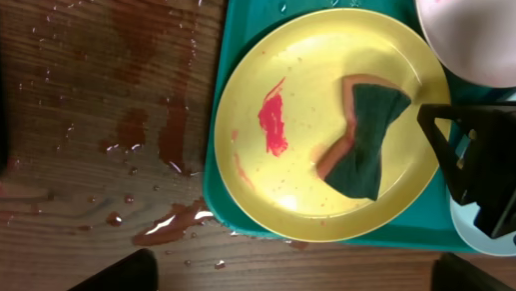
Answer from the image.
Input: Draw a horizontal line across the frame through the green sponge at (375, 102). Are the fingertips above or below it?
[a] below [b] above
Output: a
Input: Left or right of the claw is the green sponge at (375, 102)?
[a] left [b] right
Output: b
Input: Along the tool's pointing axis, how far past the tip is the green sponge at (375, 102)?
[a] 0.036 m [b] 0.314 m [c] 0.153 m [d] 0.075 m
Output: c
